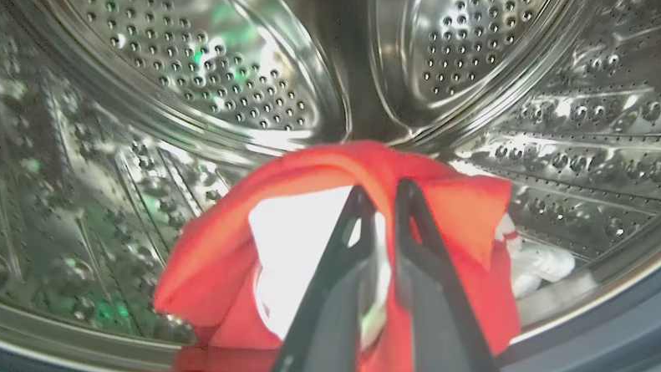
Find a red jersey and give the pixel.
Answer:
[215,270]

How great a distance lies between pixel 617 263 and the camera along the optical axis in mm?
172

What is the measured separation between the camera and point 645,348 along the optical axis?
5.84 inches

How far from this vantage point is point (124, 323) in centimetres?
23.1

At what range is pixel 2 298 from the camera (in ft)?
0.64

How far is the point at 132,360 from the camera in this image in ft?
0.71

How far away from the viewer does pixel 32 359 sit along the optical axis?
18.9 cm

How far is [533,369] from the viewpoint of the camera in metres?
0.18
